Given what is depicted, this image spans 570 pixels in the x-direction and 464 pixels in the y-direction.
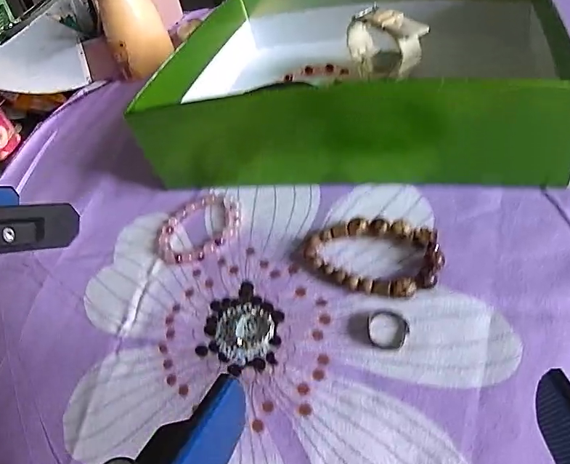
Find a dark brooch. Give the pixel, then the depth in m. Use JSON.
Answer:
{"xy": [244, 331], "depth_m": 0.230}

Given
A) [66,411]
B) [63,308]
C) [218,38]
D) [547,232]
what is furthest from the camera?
[218,38]

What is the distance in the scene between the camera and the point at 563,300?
182mm

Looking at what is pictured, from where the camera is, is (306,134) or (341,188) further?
(341,188)

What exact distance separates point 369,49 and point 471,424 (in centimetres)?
29.6

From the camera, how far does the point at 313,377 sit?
20.1cm

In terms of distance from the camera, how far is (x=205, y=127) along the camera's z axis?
0.871 ft

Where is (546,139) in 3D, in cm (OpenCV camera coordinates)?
(13.4, -5.1, 20.1)

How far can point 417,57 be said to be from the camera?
0.994 feet

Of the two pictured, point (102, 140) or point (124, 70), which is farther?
point (124, 70)

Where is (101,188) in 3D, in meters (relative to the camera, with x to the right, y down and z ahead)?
(-0.161, -0.039, 0.364)

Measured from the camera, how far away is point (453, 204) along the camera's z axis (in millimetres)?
241

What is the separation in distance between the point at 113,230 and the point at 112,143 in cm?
12.8

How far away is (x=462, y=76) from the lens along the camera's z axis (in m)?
0.316

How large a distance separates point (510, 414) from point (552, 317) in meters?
0.053

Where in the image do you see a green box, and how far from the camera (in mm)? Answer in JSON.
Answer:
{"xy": [371, 135], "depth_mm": 237}

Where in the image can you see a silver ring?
(378, 331)

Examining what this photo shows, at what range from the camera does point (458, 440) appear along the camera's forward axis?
160 mm

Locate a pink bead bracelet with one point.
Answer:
(200, 229)

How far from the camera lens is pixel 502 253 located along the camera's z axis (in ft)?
0.690

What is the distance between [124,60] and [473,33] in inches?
14.85

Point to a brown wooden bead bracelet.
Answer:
(375,255)
